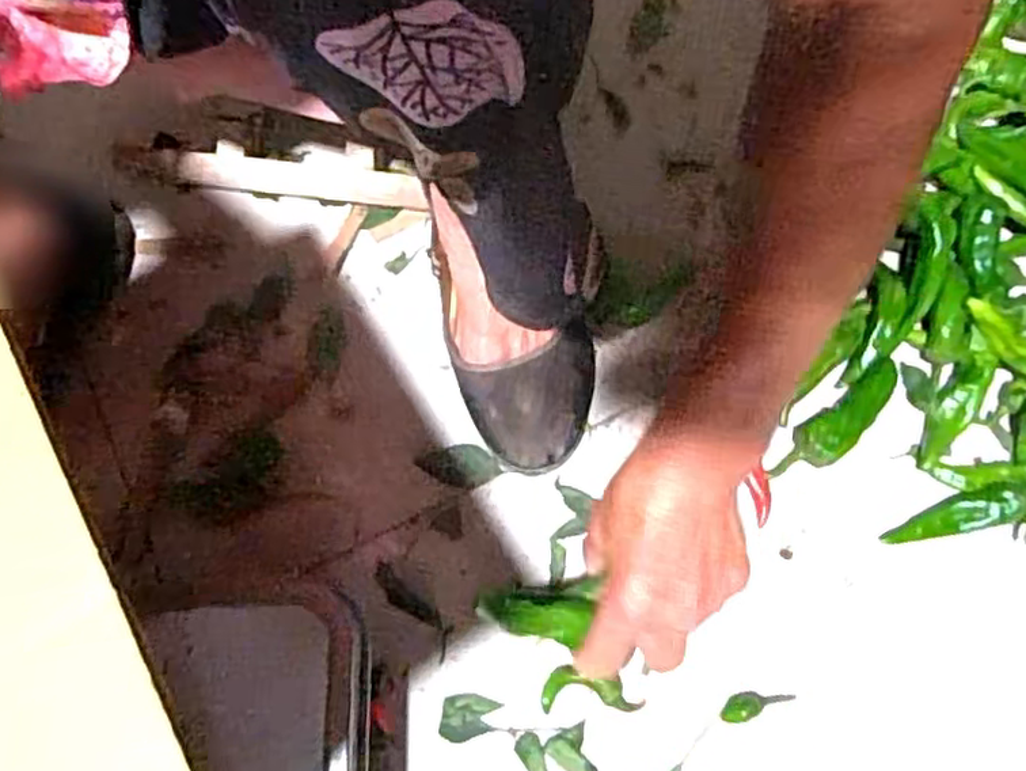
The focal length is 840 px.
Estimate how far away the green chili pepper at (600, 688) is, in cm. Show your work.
Edges: (541, 702), (643, 703)
Physical size ≈ 5.9 cm
Apparent size = √((643 - 541)² + (703 - 702)²) = 102 px
Distance = focal length × physical size / apparent size = 840 × 5.9 / 102 = 48.6 cm
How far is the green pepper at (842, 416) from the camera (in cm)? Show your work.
Edges: (773, 475), (897, 369)
Physical size ≈ 10.3 cm
Apparent size = √((897 - 773)² + (475 - 369)²) = 163 px
Distance = focal length × physical size / apparent size = 840 × 10.3 / 163 = 53.1 cm
